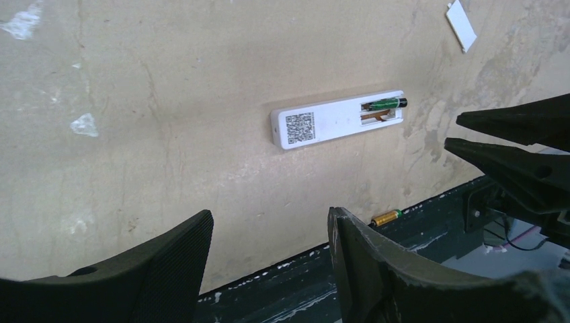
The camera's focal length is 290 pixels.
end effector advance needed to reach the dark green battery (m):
0.16
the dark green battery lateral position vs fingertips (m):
0.11 to the right
